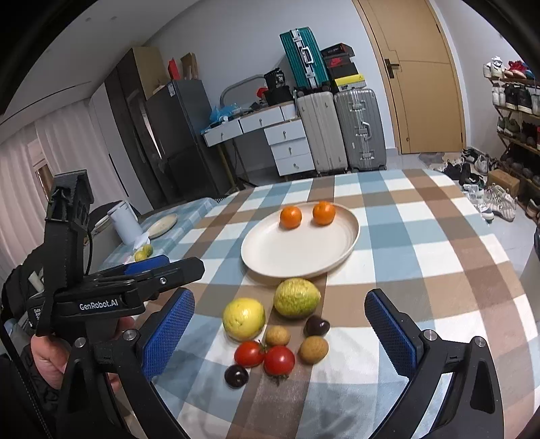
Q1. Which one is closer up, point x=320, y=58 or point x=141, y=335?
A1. point x=141, y=335

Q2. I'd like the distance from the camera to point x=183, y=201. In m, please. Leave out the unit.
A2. 2.42

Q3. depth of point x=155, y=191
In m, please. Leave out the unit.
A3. 2.51

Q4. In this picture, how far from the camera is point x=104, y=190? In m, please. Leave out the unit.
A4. 2.33

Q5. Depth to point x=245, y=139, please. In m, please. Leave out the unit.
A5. 2.19

